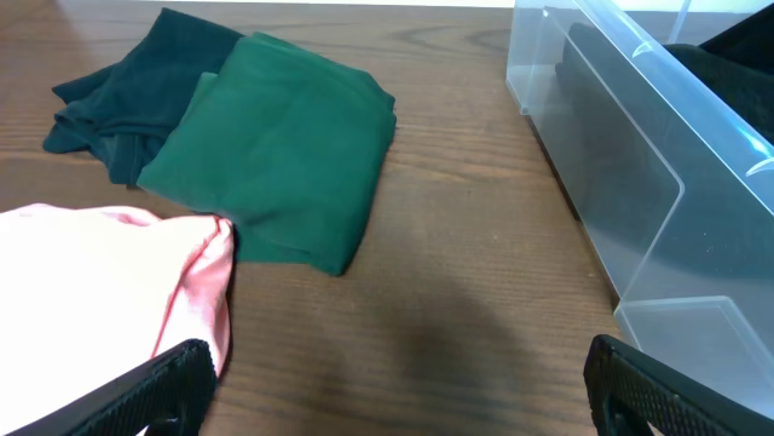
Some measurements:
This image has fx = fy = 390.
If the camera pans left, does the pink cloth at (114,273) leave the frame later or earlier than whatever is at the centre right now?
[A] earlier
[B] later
B
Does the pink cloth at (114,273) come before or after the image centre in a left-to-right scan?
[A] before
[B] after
A
